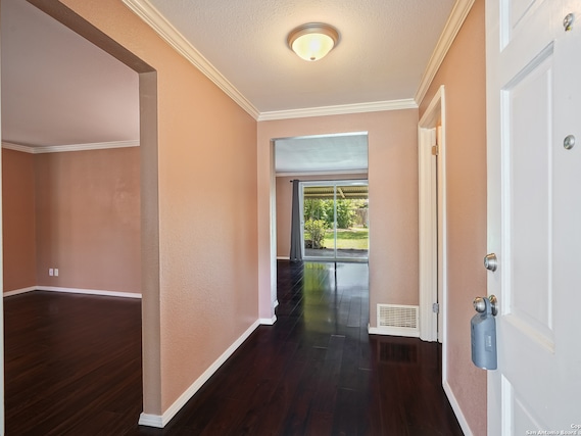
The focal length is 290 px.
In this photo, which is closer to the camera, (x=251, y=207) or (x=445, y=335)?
(x=445, y=335)

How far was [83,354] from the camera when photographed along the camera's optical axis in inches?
101

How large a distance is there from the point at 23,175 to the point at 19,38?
3.83 metres

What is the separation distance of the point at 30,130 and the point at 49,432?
3691mm

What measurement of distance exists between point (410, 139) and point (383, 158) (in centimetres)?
31

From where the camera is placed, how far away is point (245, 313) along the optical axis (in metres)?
2.92

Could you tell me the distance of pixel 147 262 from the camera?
1675 millimetres

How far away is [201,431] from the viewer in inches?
64.5

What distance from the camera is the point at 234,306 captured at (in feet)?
8.76

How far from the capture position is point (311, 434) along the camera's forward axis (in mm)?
1611

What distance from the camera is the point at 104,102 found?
2.80 meters

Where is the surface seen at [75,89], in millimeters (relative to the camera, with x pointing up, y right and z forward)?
(1129, -1894, 2492)

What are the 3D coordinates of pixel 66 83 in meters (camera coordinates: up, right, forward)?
(1.13, -1.87, 2.37)

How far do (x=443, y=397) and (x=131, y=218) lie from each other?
4291mm

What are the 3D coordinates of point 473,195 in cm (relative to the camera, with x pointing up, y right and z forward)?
(11, 91, 145)

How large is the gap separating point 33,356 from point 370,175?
355 cm

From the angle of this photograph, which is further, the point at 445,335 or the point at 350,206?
the point at 350,206

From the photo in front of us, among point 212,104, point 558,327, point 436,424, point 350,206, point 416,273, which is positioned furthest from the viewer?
point 350,206

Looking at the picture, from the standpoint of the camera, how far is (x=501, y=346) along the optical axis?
83 cm

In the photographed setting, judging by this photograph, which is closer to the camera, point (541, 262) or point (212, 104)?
point (541, 262)

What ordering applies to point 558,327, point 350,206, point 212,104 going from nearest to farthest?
point 558,327 < point 212,104 < point 350,206

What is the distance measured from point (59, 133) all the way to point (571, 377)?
5088mm

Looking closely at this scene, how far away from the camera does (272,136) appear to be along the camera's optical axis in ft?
10.5
